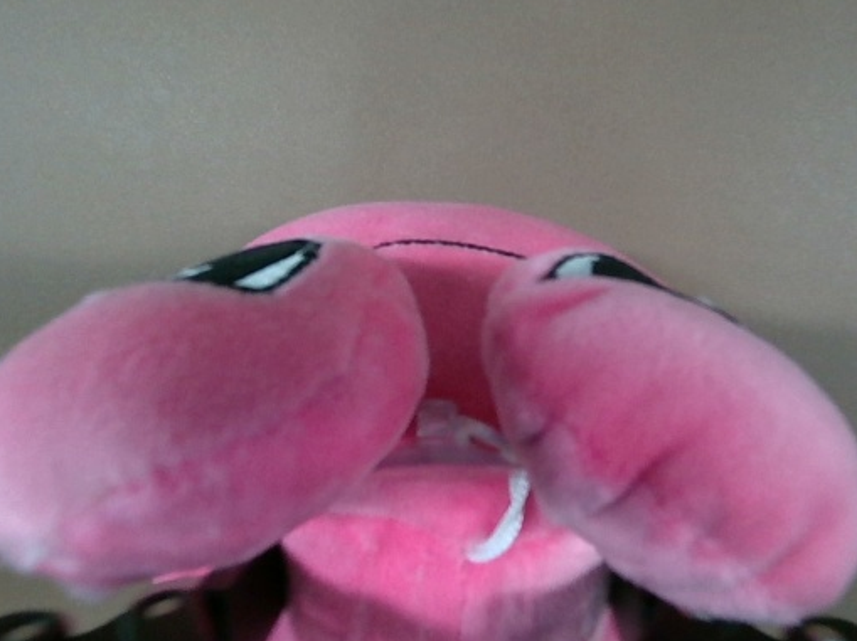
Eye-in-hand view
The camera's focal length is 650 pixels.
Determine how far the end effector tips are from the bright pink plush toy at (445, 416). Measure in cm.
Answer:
5.1 cm.
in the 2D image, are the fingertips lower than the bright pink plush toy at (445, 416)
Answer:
Yes.
